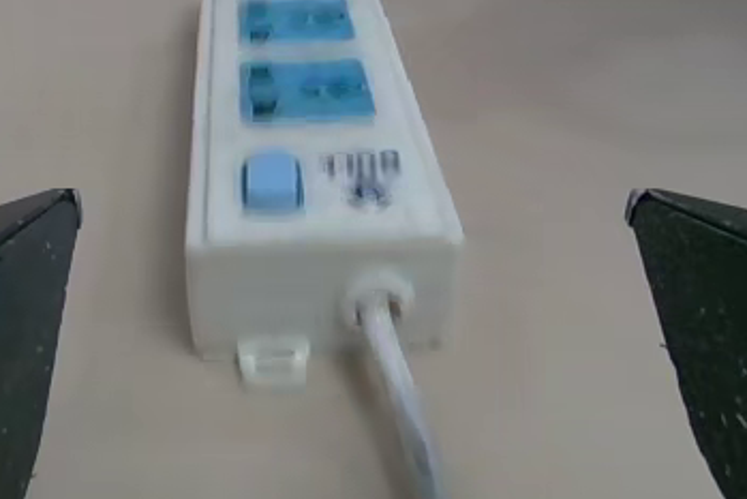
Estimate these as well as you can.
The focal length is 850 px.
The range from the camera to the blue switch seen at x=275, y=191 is 17 centimeters.
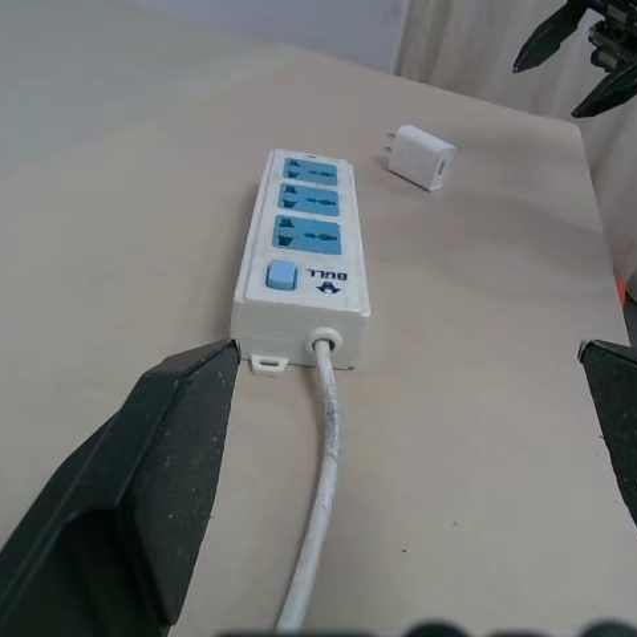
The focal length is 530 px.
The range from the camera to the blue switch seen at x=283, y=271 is 22 centimeters.
